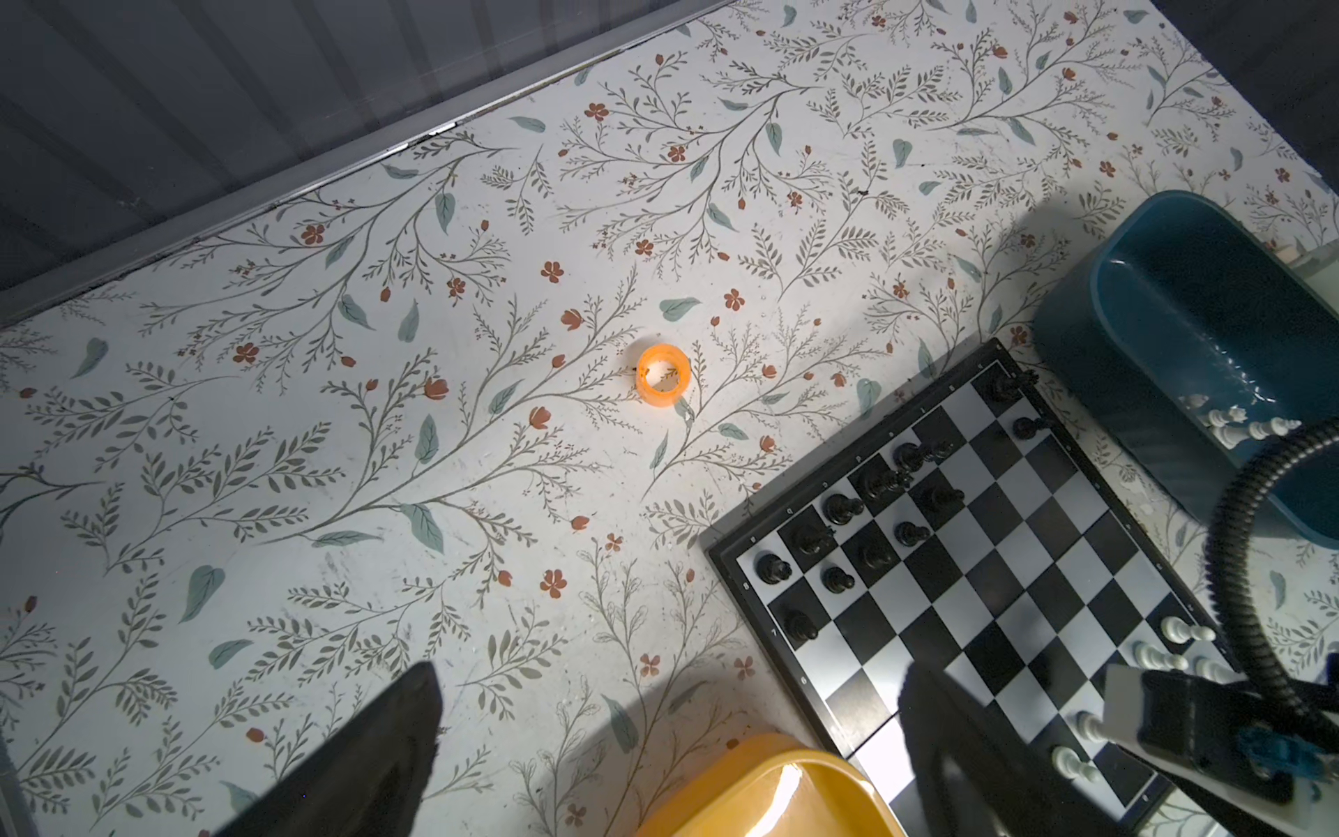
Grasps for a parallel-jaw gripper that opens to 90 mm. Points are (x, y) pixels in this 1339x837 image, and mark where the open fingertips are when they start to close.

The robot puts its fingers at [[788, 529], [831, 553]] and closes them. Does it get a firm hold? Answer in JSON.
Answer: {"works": true}

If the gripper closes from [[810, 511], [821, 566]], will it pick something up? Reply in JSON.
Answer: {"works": true}

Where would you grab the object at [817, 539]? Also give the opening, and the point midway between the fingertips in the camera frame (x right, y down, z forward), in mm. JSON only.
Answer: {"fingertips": [[790, 529], [830, 552]], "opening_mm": 30, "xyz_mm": [92, 75, 310]}

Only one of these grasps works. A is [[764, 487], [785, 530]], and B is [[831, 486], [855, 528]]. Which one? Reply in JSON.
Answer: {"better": "B", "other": "misses"}

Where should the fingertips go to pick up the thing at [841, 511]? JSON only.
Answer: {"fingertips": [[831, 472], [852, 543]]}

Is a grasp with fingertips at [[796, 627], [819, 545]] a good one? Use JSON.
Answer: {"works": false, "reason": "misses"}

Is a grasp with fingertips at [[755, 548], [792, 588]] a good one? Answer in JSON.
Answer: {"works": true}

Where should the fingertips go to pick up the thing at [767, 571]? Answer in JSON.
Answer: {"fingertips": [[748, 568], [796, 568]]}

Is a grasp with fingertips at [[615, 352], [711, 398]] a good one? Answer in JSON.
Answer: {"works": true}

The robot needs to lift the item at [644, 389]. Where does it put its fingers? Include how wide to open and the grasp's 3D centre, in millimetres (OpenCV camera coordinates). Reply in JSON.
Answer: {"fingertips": [[623, 366], [700, 390]], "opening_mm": 58, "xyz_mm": [-6, -27, 346]}

